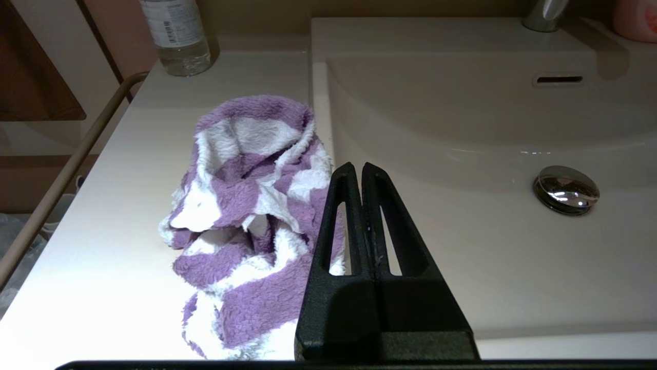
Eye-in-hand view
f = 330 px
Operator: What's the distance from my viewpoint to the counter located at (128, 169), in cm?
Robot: About 34.2cm.
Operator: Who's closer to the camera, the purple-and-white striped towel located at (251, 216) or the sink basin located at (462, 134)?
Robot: The purple-and-white striped towel.
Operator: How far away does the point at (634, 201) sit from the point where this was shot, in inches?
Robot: About 14.3in.
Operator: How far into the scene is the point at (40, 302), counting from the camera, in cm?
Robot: About 23.9cm.
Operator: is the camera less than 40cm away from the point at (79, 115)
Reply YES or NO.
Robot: NO.
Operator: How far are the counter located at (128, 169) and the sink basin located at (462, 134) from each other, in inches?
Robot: About 15.7in.
